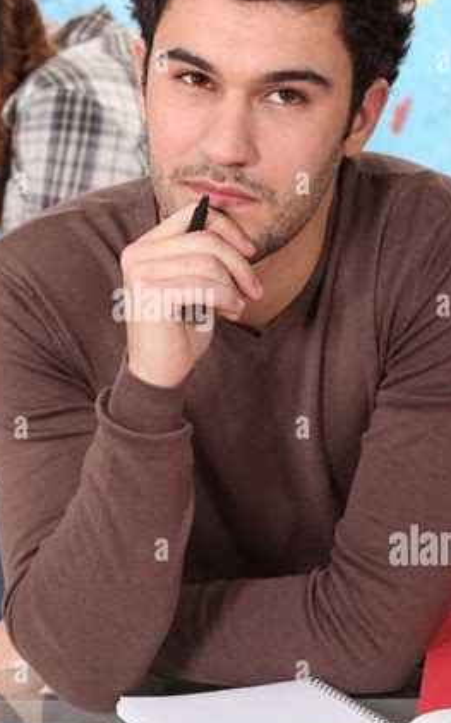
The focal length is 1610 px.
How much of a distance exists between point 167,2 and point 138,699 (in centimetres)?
62

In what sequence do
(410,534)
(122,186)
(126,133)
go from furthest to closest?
(126,133), (122,186), (410,534)

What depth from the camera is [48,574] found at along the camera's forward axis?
4.15ft

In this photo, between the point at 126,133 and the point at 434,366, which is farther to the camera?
the point at 126,133

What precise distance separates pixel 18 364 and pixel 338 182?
14.3 inches

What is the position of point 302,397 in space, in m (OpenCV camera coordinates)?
(0.07, 0.03, 1.44)

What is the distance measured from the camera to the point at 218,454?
57.6 inches

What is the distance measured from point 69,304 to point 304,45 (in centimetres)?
30

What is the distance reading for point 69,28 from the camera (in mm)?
2444

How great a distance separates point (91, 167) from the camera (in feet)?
7.10

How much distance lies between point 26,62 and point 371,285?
1078 millimetres

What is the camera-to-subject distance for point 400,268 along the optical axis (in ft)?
4.75

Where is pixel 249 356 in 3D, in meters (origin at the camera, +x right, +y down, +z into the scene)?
(0.02, 0.00, 1.44)

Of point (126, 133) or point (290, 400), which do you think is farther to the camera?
point (126, 133)

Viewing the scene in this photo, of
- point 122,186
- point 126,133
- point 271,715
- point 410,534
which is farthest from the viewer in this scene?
point 126,133

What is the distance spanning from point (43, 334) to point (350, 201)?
0.32m

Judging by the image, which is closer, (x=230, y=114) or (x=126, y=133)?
(x=230, y=114)

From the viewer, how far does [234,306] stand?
1.27 meters

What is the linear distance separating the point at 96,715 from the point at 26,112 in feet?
4.08

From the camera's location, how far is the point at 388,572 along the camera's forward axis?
1296 millimetres

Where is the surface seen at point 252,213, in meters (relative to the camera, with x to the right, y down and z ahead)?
(0.02, -0.12, 1.34)

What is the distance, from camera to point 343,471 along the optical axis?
1481 millimetres

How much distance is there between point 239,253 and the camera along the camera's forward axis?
4.23ft
